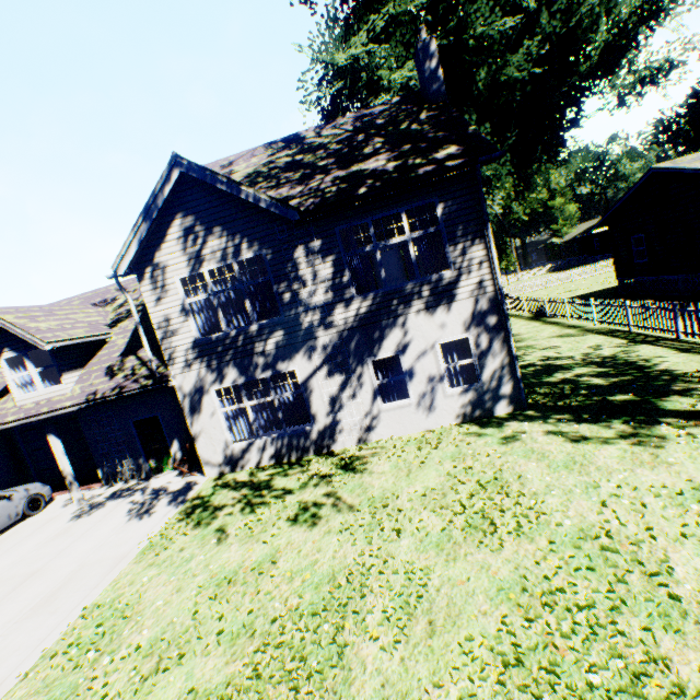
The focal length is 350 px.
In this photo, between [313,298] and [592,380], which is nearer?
[313,298]

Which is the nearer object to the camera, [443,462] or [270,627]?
[270,627]

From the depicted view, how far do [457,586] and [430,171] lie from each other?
9002 mm

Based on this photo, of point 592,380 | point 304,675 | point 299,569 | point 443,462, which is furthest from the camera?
point 592,380

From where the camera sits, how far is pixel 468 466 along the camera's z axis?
786 centimetres

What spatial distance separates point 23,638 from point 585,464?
11012 millimetres

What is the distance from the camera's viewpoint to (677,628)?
12.3 ft

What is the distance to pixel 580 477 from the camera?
649cm

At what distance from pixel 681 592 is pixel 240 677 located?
5.53 meters

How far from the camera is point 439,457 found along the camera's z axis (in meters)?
8.71

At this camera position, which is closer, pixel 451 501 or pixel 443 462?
pixel 451 501

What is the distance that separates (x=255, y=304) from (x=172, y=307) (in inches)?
97.8

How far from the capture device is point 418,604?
4906 mm

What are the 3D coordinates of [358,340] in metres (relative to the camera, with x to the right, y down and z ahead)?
(0.24, -0.27, 10.23)

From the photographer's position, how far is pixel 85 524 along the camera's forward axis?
34.1ft

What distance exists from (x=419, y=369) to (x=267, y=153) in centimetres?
1029

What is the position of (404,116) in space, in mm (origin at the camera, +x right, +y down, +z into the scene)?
(1886, -8137, 12195)

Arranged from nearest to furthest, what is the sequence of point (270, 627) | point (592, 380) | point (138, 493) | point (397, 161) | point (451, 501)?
point (270, 627), point (451, 501), point (397, 161), point (592, 380), point (138, 493)

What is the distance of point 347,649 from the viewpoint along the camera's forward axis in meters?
4.55

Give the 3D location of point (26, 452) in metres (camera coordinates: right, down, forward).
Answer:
(-13.78, 4.36, 14.92)

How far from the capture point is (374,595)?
206 inches

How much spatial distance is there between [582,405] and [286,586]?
8.48 metres

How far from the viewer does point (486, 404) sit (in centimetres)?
1018
